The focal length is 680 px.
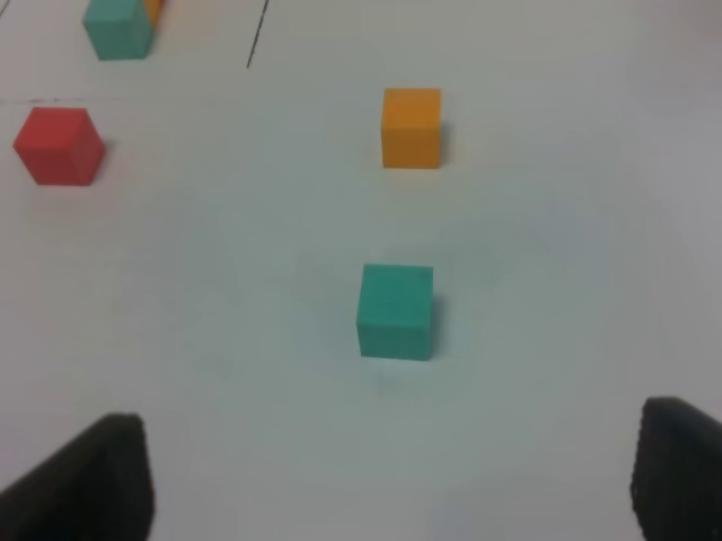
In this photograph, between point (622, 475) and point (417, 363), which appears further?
point (417, 363)

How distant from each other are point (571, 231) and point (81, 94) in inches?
15.99

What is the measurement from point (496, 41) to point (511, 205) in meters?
0.19

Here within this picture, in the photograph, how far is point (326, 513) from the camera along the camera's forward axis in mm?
340

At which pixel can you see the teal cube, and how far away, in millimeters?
[395,312], 369 millimeters

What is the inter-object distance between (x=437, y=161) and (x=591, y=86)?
147 mm

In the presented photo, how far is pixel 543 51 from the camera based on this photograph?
557mm

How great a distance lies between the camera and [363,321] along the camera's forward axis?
36.9 cm

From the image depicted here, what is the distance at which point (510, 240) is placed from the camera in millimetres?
439

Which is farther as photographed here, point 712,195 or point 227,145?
point 227,145

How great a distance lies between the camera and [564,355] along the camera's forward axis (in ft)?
1.26

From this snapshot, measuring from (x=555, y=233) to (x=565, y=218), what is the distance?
0.02m

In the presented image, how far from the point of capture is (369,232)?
1.487 ft

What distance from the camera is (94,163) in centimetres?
50.5

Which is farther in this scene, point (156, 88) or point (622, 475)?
point (156, 88)

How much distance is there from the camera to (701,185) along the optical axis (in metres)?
0.45

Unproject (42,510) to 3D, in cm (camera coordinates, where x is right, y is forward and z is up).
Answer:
(-4.0, 8.6, -3.0)

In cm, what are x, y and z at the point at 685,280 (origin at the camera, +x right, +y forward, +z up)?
(19.5, 40.9, -0.3)
